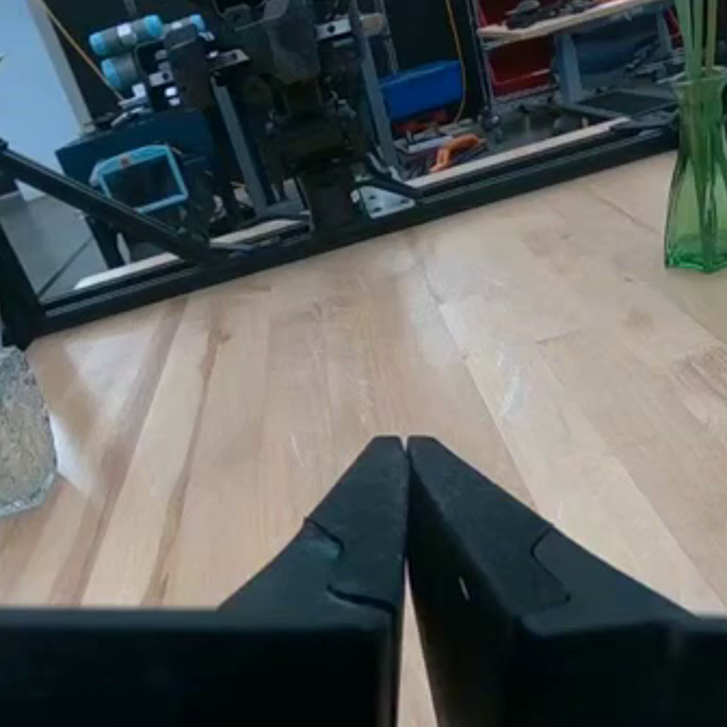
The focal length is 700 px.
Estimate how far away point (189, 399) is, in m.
0.530
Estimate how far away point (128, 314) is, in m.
0.741
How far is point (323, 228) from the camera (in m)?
0.733
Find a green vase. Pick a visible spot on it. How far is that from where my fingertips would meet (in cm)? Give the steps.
Where the fingertips would meet: pixel (411, 461), depth ≈ 10.9 cm
Green vase: pixel (712, 243), depth ≈ 46.9 cm
Forward = object depth - fingertip depth = 46.9 - 10.9 = 36.0 cm
Right of the fingertips ≈ 23.8 cm
Down from the fingertips ≈ -8.5 cm
Distance = √(forward² + right² + down²) = √(36.0² + 23.8² + (-8.5)²) = 44.0 cm
